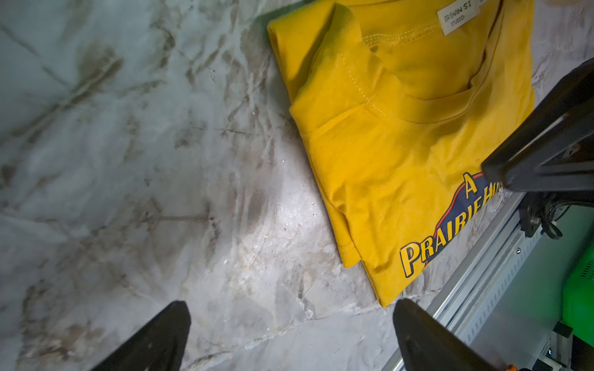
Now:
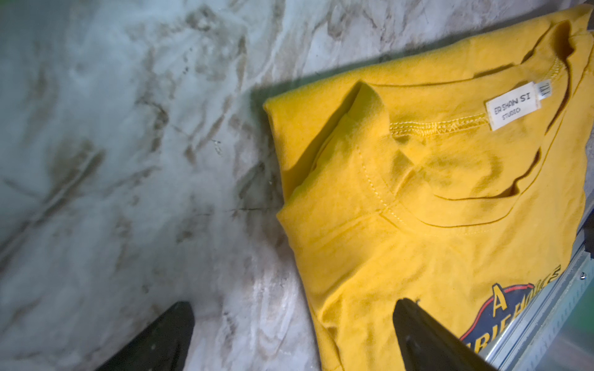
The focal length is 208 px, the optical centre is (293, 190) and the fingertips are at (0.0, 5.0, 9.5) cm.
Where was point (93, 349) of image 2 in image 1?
[100, 227]
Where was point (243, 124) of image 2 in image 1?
[233, 60]
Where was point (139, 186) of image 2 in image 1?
[148, 93]
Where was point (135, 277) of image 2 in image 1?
[139, 170]
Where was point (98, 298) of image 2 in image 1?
[108, 181]
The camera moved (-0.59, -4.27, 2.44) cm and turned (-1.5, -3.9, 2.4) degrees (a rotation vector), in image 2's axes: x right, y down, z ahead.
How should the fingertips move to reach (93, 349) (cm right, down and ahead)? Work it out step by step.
Match in image 1: (100, 227)
Lens distortion: small
Corrected for the turn = (100, 227) rotated by (1.5, 3.9, -2.4) degrees = (127, 227)
Disparity in y = 227 - 349 = -122 px
Pixels from centre = 227 - 190 = 37 px
Depth = (focal length * move down - pixels from centre * move ahead) / disparity = (208 * (-4.27) - 37 * 2.44) / (-122) = (-888.16 - 90.28) / (-122) = -978.44 / (-122) = 8.0 cm
Right of the camera: about -7.7 cm
Down from the camera: about 5.8 cm
Offset = (right, down, depth) - fingertips = (-7.7, 5.8, 8.0) - (0.0, 5.0, 9.5) = (-7.7, 0.8, -1.5) cm
Is that point where the fingertips would close? no
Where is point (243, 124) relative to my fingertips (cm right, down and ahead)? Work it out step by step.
Match in image 1: (233, 60)
Lens distortion: small, but non-square pixels can throw off triangulation
Depth by eye: about 9.2 cm
Right of the camera: about -2.2 cm
Down from the camera: about -2.7 cm
Offset = (right, down, depth) - fingertips = (-2.2, -2.7, 9.2) - (0.0, 5.0, 9.5) = (-2.2, -7.7, -0.3) cm
Is that point where the fingertips would close? no
